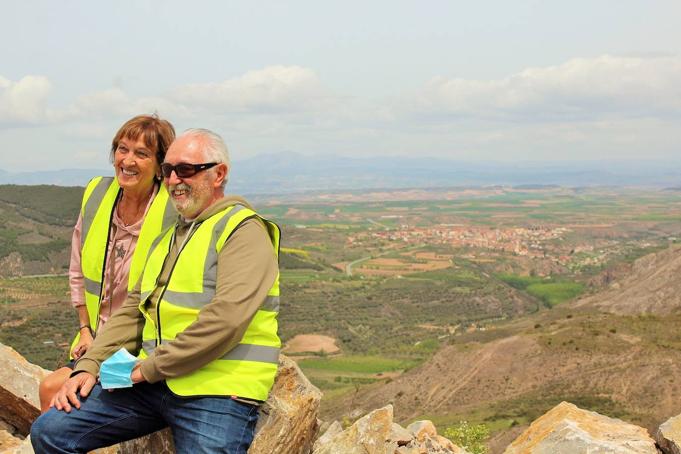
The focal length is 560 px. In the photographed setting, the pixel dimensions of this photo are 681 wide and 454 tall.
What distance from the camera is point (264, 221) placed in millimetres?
3645

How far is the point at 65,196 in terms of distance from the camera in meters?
66.4

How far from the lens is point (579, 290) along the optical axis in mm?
75562

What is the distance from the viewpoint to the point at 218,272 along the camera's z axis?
3.42 meters

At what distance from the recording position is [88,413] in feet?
11.3

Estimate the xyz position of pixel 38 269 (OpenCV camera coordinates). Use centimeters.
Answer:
(-2551, 362, 4700)

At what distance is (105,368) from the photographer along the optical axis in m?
3.46

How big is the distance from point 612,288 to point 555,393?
107ft

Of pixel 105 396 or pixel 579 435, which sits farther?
pixel 579 435

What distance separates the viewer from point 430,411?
27.8 m

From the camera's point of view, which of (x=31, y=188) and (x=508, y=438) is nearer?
(x=508, y=438)

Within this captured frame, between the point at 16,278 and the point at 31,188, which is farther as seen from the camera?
the point at 31,188

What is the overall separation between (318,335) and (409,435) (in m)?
50.1

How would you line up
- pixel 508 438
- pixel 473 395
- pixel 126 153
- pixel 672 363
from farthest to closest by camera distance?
1. pixel 473 395
2. pixel 672 363
3. pixel 508 438
4. pixel 126 153

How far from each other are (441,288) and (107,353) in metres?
77.0

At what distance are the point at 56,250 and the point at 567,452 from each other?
5395 cm

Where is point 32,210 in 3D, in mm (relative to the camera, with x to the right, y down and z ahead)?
(-33703, -1820, 61000)

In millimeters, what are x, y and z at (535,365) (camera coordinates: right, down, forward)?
(10188, 7211, 29078)

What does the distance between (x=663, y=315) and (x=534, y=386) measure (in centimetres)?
1791

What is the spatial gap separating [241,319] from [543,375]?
2788 centimetres

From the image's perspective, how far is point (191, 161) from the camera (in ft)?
12.3

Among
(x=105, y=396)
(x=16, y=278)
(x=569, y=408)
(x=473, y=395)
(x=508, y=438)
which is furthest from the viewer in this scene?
(x=16, y=278)

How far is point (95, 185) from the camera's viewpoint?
4574mm
